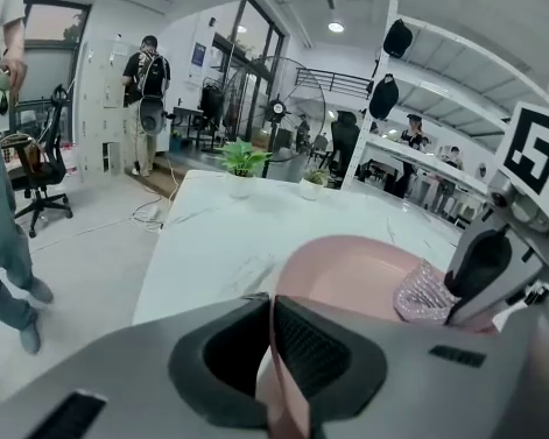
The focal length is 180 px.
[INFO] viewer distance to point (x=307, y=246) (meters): 0.17
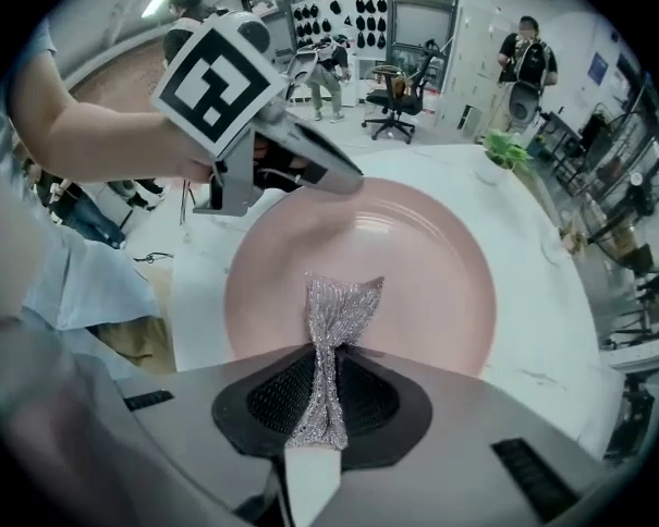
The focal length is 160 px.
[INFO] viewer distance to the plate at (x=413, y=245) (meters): 0.17
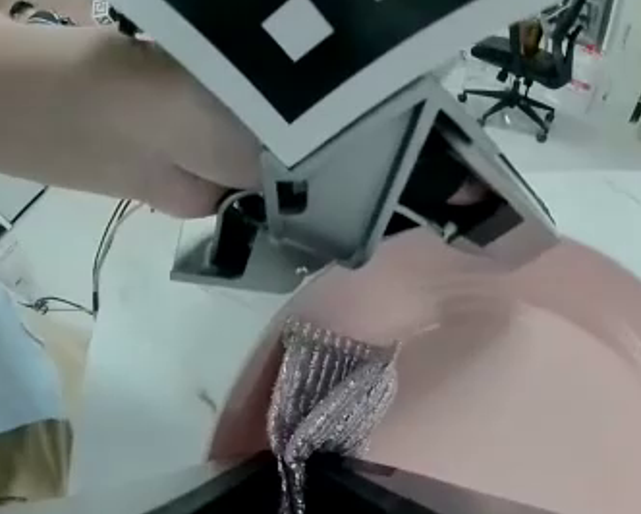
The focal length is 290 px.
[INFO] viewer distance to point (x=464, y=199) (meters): 0.12
